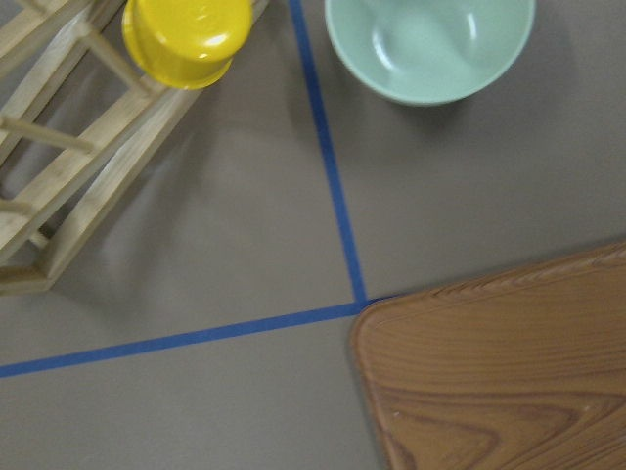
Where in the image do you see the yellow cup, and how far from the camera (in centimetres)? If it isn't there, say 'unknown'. (x=186, y=39), 26cm
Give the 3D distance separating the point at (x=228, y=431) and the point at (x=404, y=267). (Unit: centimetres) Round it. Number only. 19
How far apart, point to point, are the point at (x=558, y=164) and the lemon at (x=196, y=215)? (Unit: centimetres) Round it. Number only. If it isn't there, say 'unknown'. unknown
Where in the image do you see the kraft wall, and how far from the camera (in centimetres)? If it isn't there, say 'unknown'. unknown
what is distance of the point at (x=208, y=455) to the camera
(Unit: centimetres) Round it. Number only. 37
